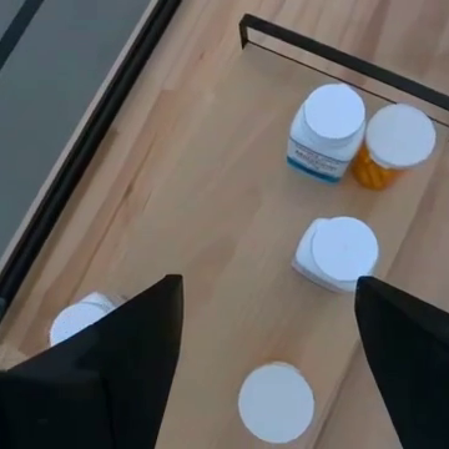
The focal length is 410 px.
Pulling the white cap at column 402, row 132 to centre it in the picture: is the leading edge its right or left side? left
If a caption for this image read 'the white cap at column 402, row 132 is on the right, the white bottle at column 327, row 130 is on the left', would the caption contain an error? no
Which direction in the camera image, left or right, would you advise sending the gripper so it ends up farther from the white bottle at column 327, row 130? left
